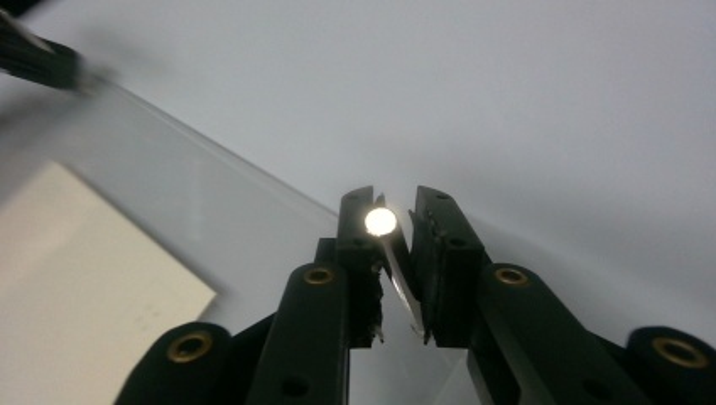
> Depth-wise, which is further back, the surface at (372, 297) or the surface at (485, 189)?
The surface at (485, 189)
> Is the surface at (58, 292) or is the surface at (456, 220) the farther one from the camera?
The surface at (58, 292)
> From where this photo was taken, how far away is the surface at (595, 122)? Round it.
About 16 centimetres
> Tell me the distance between the camera and the surface at (198, 110). Round it.
About 25 centimetres
> What's the z-distance of the surface at (157, 167) from the camera? Round it.
About 23 centimetres
